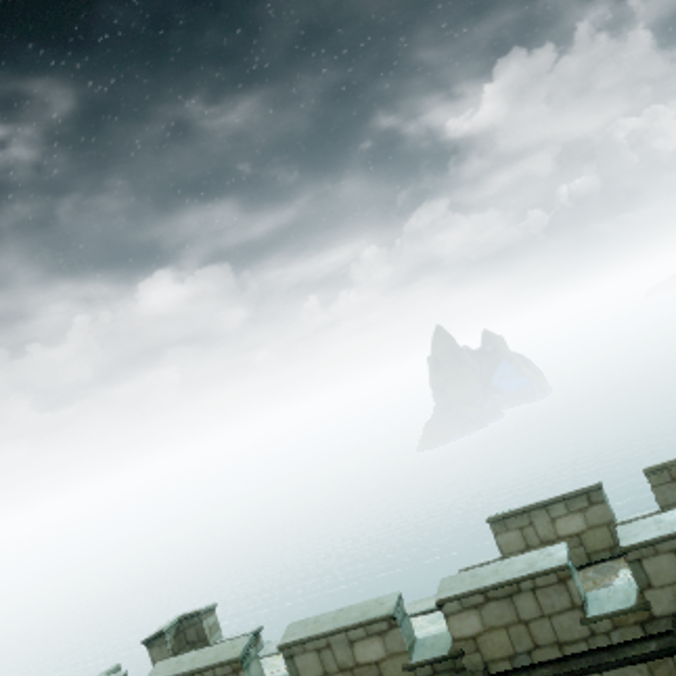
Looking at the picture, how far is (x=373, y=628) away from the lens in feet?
38.7

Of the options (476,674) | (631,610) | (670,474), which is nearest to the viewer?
(631,610)

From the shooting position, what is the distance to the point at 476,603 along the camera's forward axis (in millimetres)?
11150

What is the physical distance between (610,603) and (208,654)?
7.23 meters

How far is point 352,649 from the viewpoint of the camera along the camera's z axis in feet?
39.2

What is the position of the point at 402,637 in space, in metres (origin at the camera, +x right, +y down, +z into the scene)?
(1.09, 4.71, 11.65)

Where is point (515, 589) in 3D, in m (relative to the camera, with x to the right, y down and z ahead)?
(2.78, 3.74, 10.91)

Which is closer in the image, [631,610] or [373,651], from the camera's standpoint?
[631,610]

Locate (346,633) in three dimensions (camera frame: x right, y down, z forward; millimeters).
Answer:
(179, 4761, 11965)

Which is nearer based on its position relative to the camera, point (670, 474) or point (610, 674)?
point (610, 674)

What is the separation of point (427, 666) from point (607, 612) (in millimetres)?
2992

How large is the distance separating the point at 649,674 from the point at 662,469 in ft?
13.4

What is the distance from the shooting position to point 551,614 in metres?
10.8

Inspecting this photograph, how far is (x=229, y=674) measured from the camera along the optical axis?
12820mm

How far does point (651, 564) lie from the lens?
10189mm

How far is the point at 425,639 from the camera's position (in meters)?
12.0

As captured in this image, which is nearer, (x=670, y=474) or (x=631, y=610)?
(x=631, y=610)

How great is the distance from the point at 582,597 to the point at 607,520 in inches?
129

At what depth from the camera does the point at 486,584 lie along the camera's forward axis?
11.1m

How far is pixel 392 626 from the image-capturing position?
11679mm

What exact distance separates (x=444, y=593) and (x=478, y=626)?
0.68 meters

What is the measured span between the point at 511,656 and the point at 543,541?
3464 mm

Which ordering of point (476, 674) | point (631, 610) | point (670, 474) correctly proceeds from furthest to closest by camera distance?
point (670, 474) → point (476, 674) → point (631, 610)
